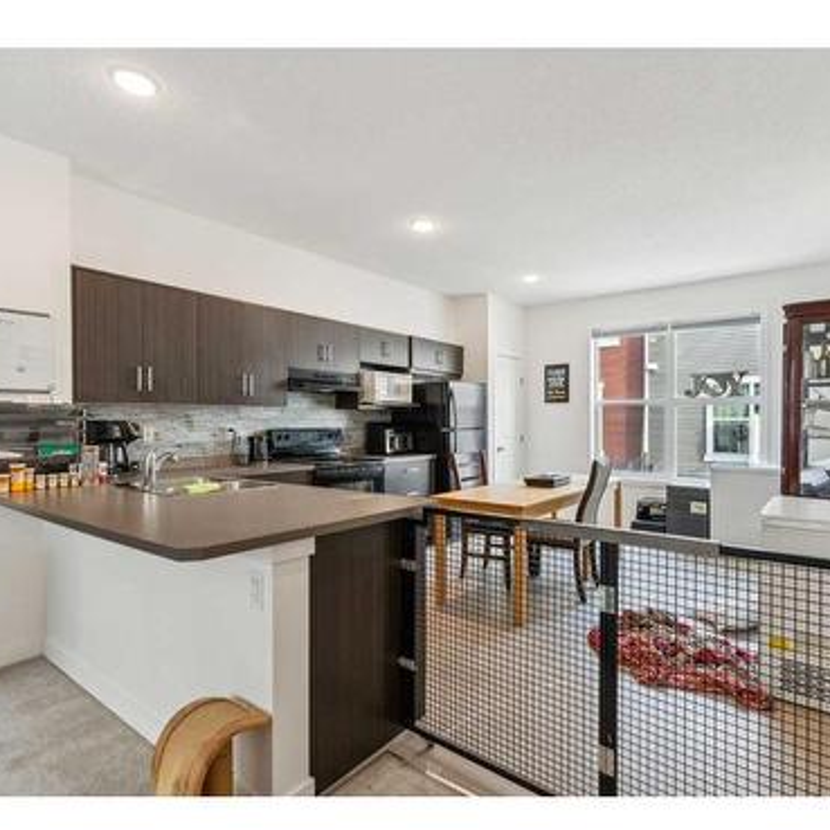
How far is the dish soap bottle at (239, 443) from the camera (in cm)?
392.6
